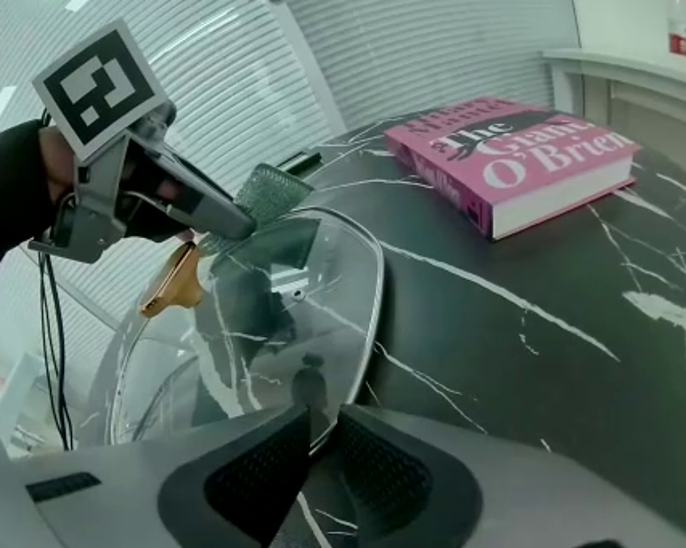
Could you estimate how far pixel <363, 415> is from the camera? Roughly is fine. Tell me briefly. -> Approximately 94 millimeters.
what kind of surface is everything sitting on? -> it's a dark, marble-look tabletop with white veins.
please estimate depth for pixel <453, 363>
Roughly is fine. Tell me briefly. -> The camera is 110 millimeters from pixel <453, 363>.
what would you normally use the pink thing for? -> reading
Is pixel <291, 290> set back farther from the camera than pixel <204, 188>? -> yes
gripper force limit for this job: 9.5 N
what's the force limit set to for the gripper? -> the gripper force limit is 9.5 N.
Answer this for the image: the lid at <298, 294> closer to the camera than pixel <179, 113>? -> yes
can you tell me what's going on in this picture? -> a gripper with a black and white square marker on it is reaching over a clear glass lid and holding something green and textured. there's also a thick pink book lying nearby, and another gripper's jaws show at the bottom of the view.
